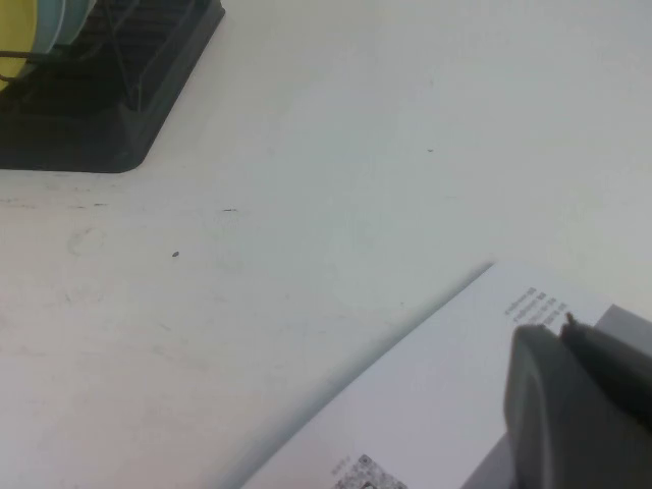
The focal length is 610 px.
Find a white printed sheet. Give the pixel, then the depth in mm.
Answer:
(428, 408), 256 mm

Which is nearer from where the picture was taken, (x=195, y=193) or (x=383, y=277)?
(x=383, y=277)

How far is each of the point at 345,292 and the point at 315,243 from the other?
0.043 meters

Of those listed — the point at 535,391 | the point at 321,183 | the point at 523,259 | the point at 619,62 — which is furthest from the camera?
the point at 619,62

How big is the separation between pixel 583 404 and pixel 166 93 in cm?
43.5

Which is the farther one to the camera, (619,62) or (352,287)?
(619,62)

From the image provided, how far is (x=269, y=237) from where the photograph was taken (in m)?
0.351

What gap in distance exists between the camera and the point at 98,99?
402 millimetres

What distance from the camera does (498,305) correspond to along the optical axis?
0.993ft

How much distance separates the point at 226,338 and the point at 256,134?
7.66 inches

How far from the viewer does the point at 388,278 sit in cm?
32.3

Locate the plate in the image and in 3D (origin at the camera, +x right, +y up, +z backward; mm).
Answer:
[15, 47], at (-204, 138, -420)

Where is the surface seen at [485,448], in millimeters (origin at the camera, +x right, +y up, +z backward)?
(65, -77, -241)

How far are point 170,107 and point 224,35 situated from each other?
0.498 feet

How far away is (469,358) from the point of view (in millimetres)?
277

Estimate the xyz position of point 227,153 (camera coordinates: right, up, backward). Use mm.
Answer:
(-62, 68, -424)

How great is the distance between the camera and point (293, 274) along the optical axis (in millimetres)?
327

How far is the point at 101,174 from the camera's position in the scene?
0.405 meters

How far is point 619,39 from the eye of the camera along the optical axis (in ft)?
1.831
